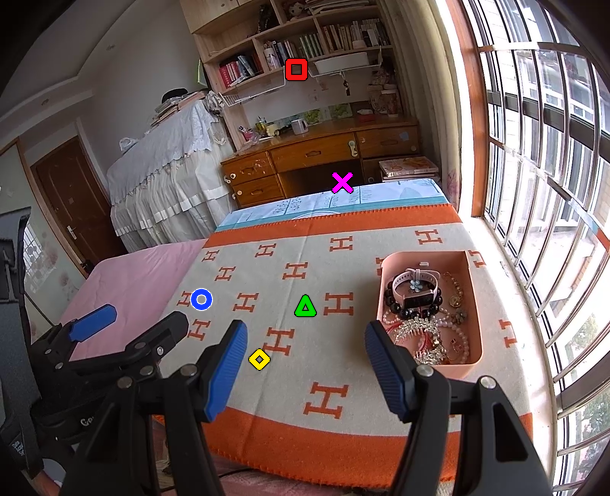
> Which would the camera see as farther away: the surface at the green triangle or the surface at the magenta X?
The surface at the magenta X sits farther back.
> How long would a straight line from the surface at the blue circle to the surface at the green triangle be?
Roughly 24.0 cm in a straight line.
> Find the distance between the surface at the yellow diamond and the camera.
It's 31.6 cm away.
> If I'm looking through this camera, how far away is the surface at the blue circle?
Looks like 46.1 cm.
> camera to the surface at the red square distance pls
The surface at the red square sits about 112.6 cm away.
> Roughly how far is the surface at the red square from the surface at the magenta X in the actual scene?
It's about 85.0 cm.
